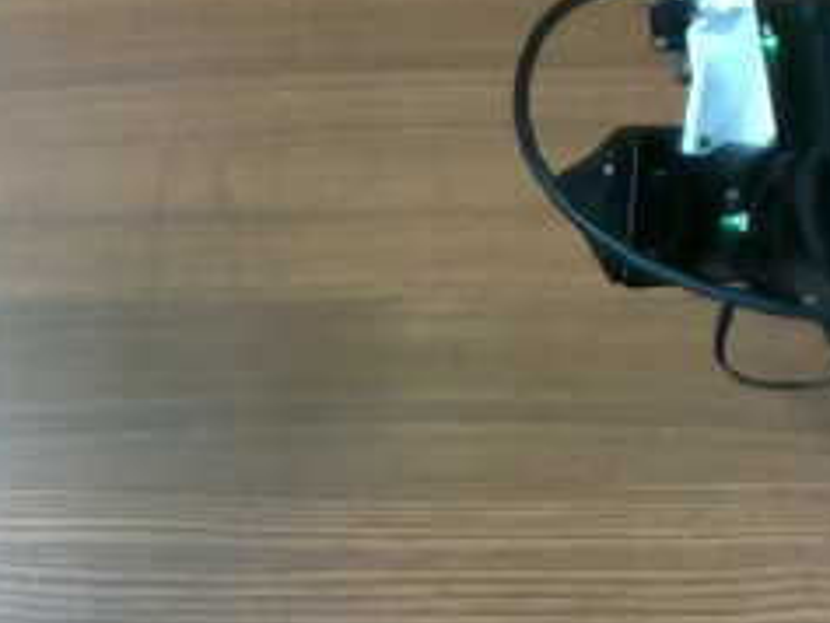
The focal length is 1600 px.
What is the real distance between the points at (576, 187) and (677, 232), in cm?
8.7
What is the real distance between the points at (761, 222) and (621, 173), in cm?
6.5
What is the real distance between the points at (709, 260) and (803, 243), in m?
0.06
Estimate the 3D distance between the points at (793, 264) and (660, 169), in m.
0.07
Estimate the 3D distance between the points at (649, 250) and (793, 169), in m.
0.07
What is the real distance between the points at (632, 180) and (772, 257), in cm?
6.5
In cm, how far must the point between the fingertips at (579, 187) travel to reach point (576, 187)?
2.0
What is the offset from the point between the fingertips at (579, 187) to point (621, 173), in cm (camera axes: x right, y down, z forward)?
0.6, 0.7, -10.3
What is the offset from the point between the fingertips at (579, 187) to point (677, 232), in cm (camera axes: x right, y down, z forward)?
3.1, 3.1, -9.5
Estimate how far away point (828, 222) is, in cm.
59.9
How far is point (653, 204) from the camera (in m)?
0.66
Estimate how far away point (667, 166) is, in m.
0.66
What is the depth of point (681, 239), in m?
0.67
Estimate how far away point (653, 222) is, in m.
0.66
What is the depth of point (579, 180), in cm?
73.9
